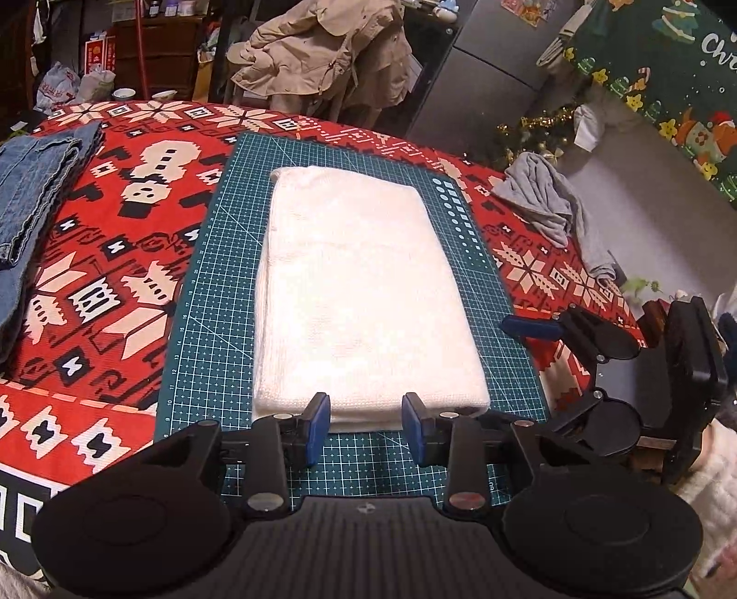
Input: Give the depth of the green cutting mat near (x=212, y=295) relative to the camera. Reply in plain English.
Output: Along the camera's viewing axis, the green cutting mat near (x=212, y=295) is 0.225 m out.
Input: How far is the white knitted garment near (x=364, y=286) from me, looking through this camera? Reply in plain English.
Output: The range from the camera to the white knitted garment near (x=364, y=286) is 0.212 m.
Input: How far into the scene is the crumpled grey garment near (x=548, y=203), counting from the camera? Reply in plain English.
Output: From the lens, the crumpled grey garment near (x=548, y=203) is about 0.485 m away.
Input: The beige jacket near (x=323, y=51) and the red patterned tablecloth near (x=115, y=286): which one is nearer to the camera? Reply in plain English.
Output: Measured from the camera, the closer of the beige jacket near (x=323, y=51) and the red patterned tablecloth near (x=115, y=286) is the red patterned tablecloth.
